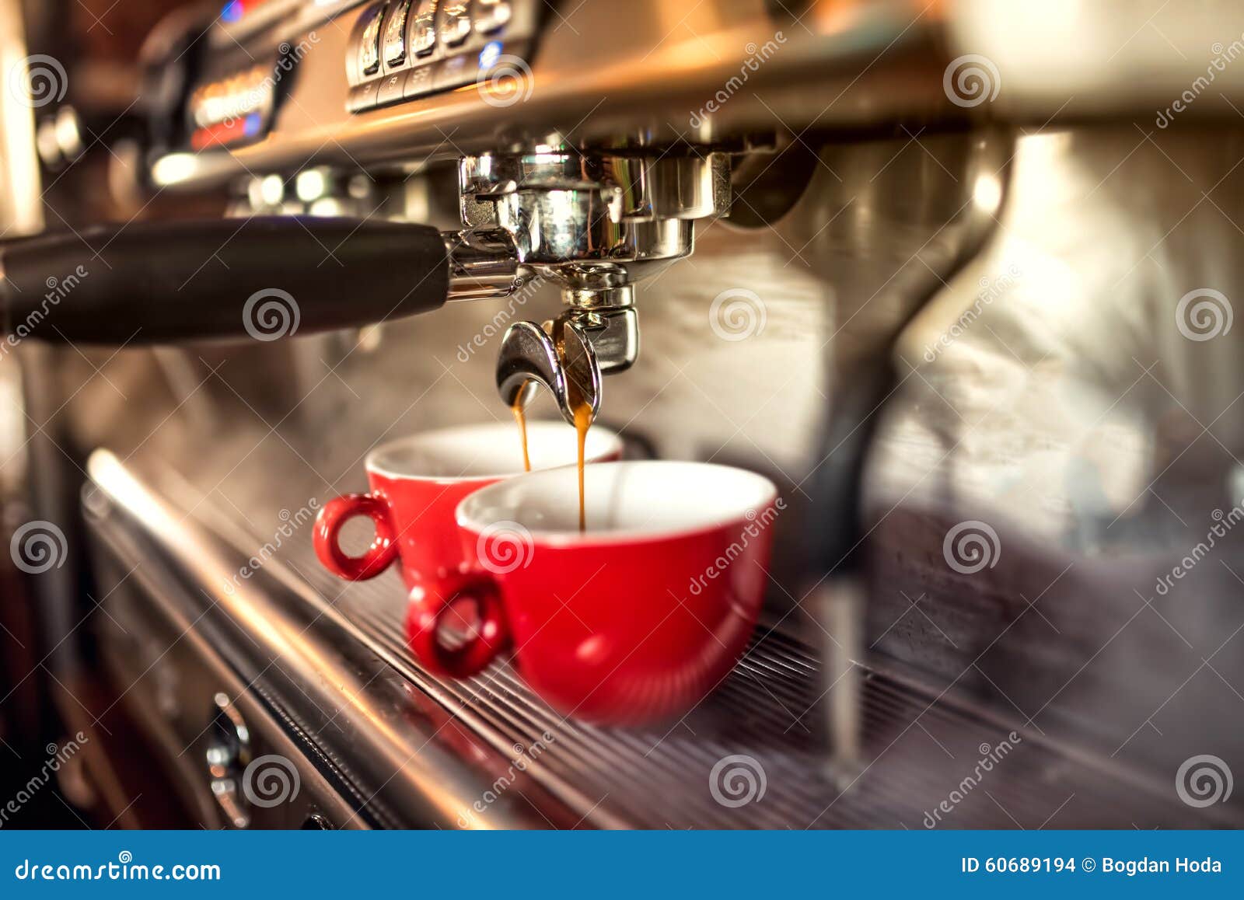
Question: How far is it from the red espresso cup near column 609, row 584 over to the spot at column 226, row 256?
(A) 12.6 cm (B) 6.2 cm
Answer: A

Question: How far is it from the spot at column 1224, row 706 over to the spot at column 1085, row 751?
(A) 3.9 cm (B) 6.9 cm
Answer: A

Question: I'd like to know which is nearer the camera: the spot at column 792, row 449 or the spot at column 1085, row 751.
(A) the spot at column 792, row 449 (B) the spot at column 1085, row 751
Answer: B

Question: depth of the red espresso cup near column 609, row 584
(A) 38.8 cm (B) 68.2 cm
Answer: A

